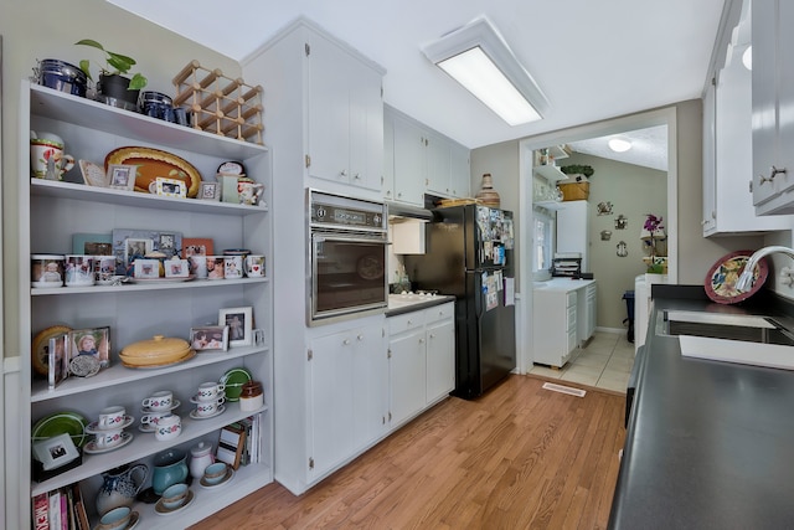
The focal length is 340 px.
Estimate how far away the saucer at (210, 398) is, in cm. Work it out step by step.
Edges: (190, 399), (225, 398)
Actual span ≈ 17.9 cm
Span in the image = √((225 − 190)² + (399 − 398)²) = 35 px
Distance from the camera = focal length × actual span / span in the image = 340 × 17.9 / 35 = 173.9 cm
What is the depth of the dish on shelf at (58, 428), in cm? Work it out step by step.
Edges: (32, 428), (85, 434)
Actual span ≈ 22.6 cm
Span in the image = √((85 − 32)² + (434 − 428)²) = 53 px
Distance from the camera = focal length × actual span / span in the image = 340 × 22.6 / 53 = 145.0 cm
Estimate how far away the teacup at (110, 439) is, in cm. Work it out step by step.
Edges: (94, 440), (123, 436)
Actual span ≈ 12.4 cm
Span in the image = √((123 − 94)² + (440 − 436)²) = 29 px
Distance from the camera = focal length × actual span / span in the image = 340 × 12.4 / 29 = 145.4 cm
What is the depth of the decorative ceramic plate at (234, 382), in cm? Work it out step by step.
Edges: (248, 369), (226, 400)
Actual span ≈ 21.5 cm
Span in the image = √((248 − 226)² + (400 − 369)²) = 38 px
Distance from the camera = focal length × actual span / span in the image = 340 × 21.5 / 38 = 192.4 cm
